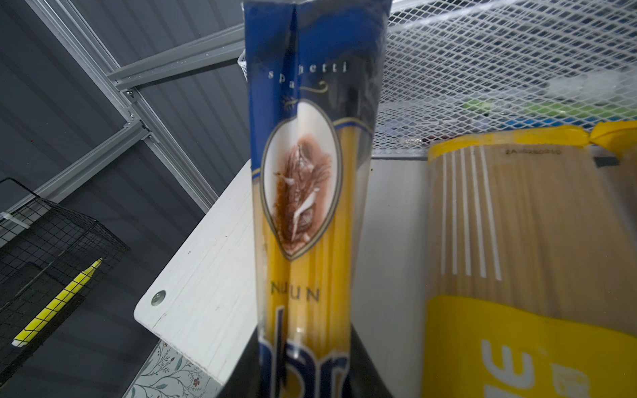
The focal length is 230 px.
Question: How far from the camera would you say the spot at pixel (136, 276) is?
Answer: 53.6 centimetres

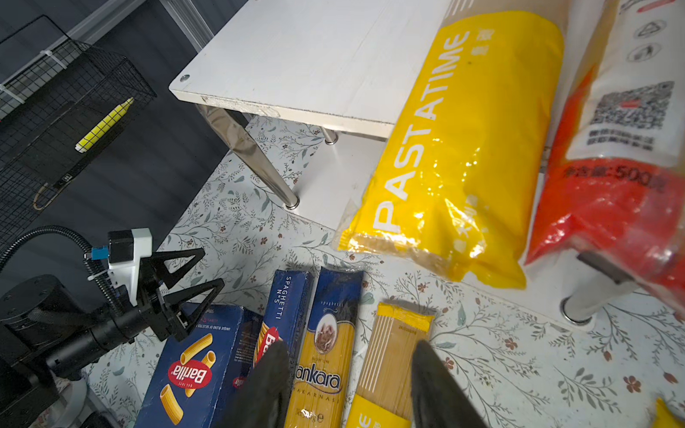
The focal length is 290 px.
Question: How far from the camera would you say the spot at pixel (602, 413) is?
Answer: 34.9 centimetres

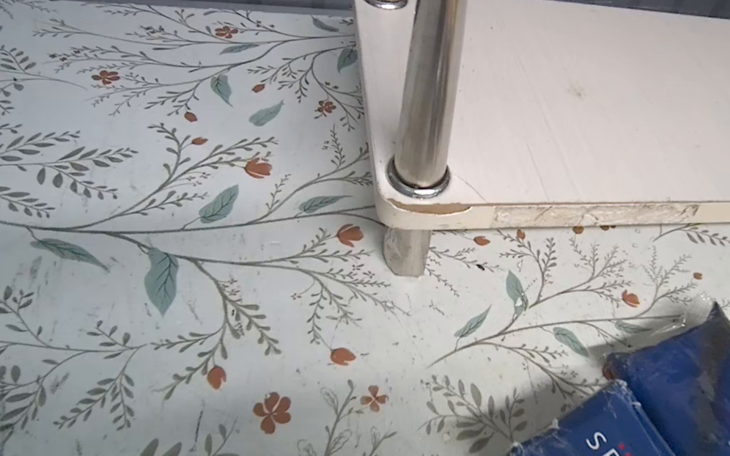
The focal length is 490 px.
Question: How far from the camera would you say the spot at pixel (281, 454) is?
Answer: 21.9 centimetres

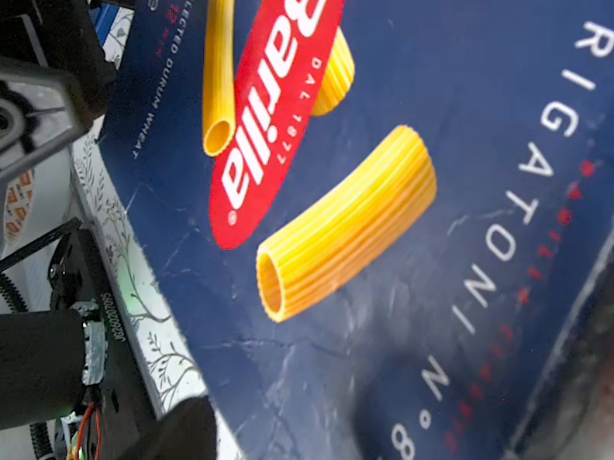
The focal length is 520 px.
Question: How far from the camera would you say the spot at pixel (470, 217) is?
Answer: 8.8 centimetres

